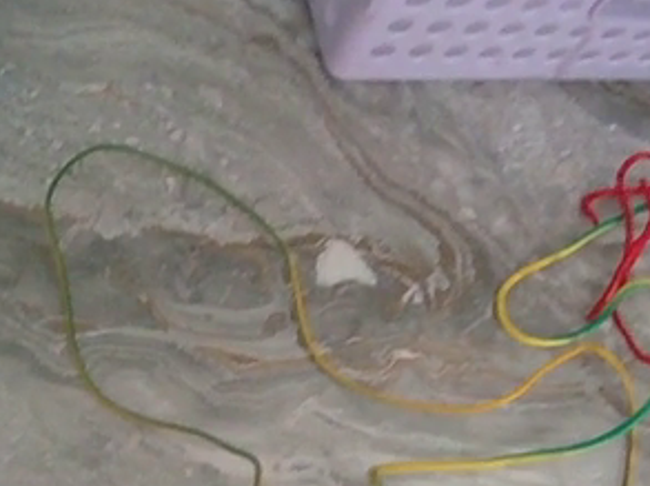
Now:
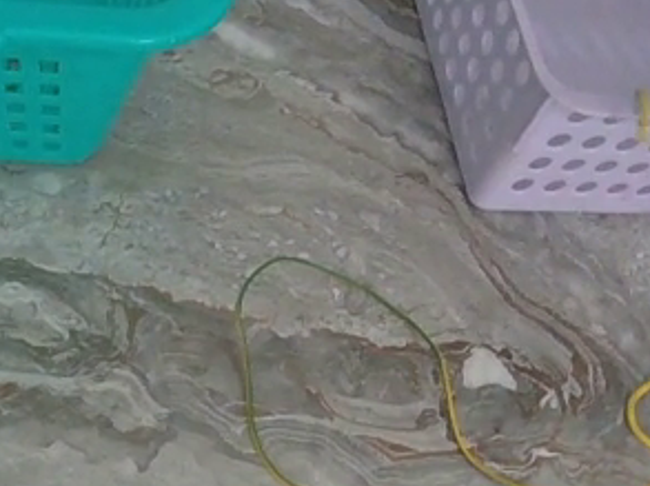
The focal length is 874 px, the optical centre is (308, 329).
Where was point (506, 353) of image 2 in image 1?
[365, 245]
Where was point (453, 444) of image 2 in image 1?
[304, 351]
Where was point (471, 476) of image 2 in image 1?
[324, 385]
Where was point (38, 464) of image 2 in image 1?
out of view
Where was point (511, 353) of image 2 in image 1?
[371, 245]
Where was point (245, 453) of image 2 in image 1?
[65, 376]
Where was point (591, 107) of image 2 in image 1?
out of view
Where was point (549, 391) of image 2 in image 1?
[412, 285]
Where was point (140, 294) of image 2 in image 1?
out of view
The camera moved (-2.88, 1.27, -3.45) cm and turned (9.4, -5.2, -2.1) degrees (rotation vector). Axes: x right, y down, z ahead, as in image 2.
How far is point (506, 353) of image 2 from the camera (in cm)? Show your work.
Match in image 1: (365, 245)
Lens distortion: small
Without the rotation = (365, 245) rotated by (-9.4, 5.2, 2.1) degrees = (446, 392)
Disparity in x = 446 − 506 = -60 px
Pixels from centre = 446 − 308 = 138 px
Depth = (focal length × move right − pixels from centre × move ahead) / disparity = (874 × (-2.88) − 138 × (-3.45)) / (-60) = (-2517.12 − (-476.1)) / (-60) = -2041.02 / (-60) = 34.0 cm
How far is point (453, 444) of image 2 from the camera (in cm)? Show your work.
Match in image 1: (304, 351)
Lens distortion: small
Without the rotation = (304, 351) rotated by (-9.4, 5.2, 2.1) degrees = (381, 498)
Disparity in x = 381 − 453 = -72 px
Pixels from centre = 381 − 308 = 73 px
Depth = (focal length × move right − pixels from centre × move ahead) / disparity = (874 × (-2.88) − 73 × (-3.45)) / (-72) = (-2517.12 − (-251.85)) / (-72) = -2265.27 / (-72) = 31.5 cm
